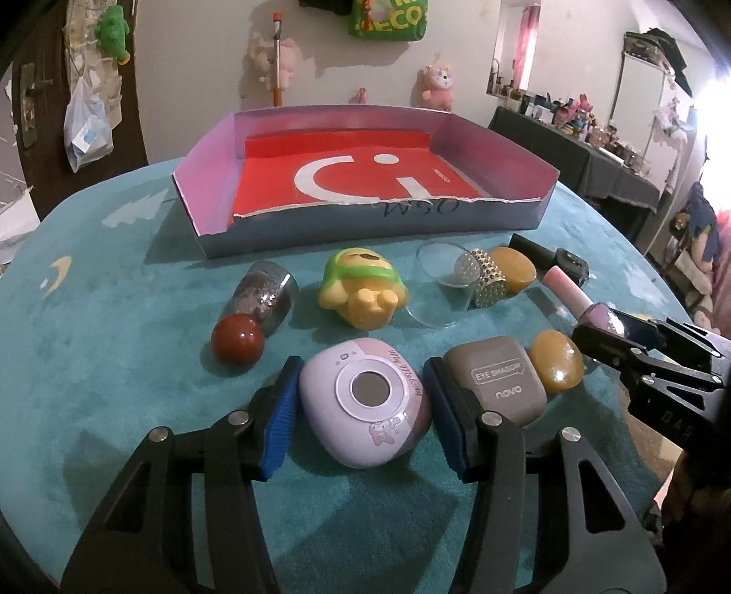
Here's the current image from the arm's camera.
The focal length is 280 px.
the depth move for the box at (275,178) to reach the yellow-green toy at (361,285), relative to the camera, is closer
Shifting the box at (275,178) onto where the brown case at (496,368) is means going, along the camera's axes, 6 inches right, 6 inches down and 6 inches back.
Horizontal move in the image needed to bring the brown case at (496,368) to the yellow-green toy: left.
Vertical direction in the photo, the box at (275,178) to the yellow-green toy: down.
